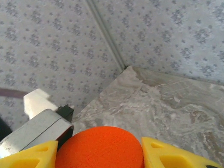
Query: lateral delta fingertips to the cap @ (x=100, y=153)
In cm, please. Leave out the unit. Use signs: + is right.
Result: +0.1
